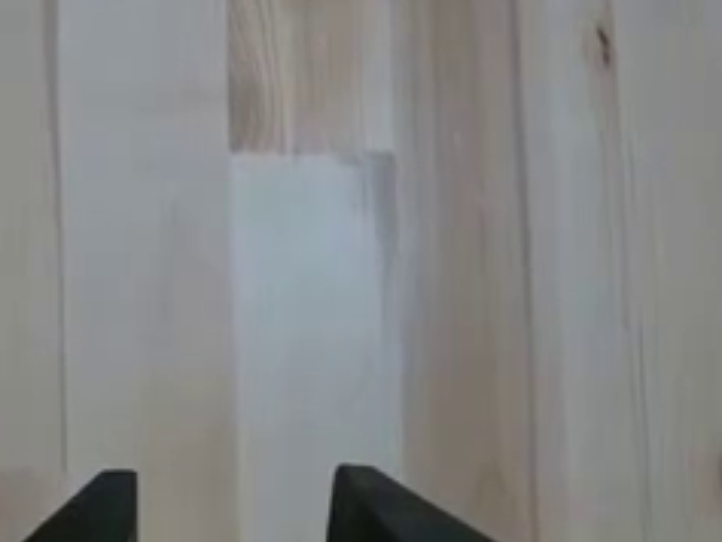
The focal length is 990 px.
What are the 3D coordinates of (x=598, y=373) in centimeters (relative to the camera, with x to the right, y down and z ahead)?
(6.0, 2.7, 27.7)

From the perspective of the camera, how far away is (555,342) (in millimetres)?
275

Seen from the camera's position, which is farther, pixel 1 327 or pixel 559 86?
pixel 559 86

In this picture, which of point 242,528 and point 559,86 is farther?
point 559,86

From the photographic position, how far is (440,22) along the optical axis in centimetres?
27.6

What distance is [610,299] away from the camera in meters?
0.280

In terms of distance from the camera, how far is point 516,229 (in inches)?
10.85

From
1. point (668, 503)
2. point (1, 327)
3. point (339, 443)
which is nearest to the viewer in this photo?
point (1, 327)

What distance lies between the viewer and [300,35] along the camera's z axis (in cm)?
26.6

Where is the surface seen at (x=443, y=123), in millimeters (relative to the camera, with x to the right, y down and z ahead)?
(20, -38, 273)

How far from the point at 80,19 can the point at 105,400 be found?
3.86 inches

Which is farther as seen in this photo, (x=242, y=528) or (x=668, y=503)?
(x=668, y=503)

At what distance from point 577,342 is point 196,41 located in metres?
0.127

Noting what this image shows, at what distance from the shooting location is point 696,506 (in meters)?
0.280

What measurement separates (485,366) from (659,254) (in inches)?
2.22

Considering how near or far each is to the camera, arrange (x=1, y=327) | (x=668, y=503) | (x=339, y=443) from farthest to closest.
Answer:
(x=668, y=503)
(x=339, y=443)
(x=1, y=327)

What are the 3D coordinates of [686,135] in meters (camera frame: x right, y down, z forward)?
(0.084, -0.035, 0.291)

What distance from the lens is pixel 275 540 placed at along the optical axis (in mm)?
249

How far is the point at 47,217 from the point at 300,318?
7.0 centimetres

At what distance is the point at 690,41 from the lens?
0.295 metres

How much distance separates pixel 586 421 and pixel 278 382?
8.2 cm

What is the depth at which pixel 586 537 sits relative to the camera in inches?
10.68

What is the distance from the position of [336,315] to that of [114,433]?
2.55 inches
